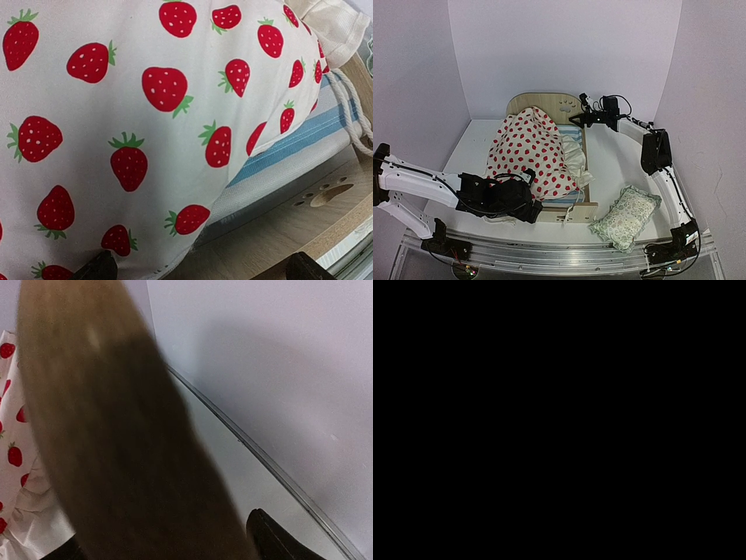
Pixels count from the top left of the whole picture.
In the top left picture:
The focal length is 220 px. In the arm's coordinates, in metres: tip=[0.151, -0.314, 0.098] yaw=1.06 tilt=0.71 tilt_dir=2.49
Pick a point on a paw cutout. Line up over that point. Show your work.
Paw cutout: at (331, 194)
Spot straight below the gripper: (193, 249)
Offset right in the picture: about 0.096 m
Offset up in the picture: about 0.035 m
Picture right, in the arm's axes = (cos(yaw), sin(yaw)) = (cos(1.06), sin(1.06)) = (0.489, 0.872)
Picture up, in the arm's axes = (-sin(yaw), cos(yaw)) = (-0.872, 0.489)
Move = offset right * picture right + offset up * picture up = 0.096 * (0.489, 0.872) + 0.035 * (-0.872, 0.489) = (0.016, 0.101) m
Goal = tip + move = (0.151, -0.314) + (0.016, 0.101) = (0.167, -0.213) m
Length of the move = sqrt(0.016^2 + 0.101^2) = 0.102 m
Lined up before the move (within 0.02 m)? 0.102 >= 0.02, so no
